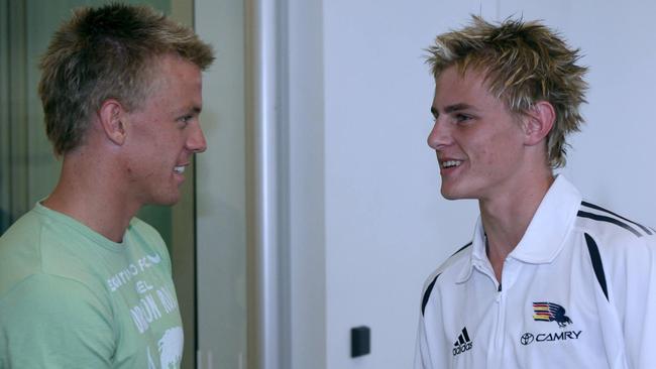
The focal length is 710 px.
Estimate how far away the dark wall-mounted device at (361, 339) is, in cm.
219.9
